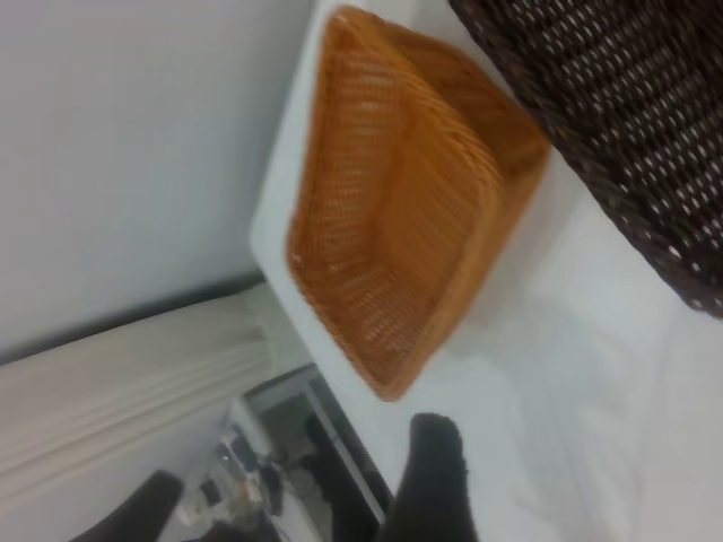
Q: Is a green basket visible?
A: No.
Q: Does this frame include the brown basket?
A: Yes.
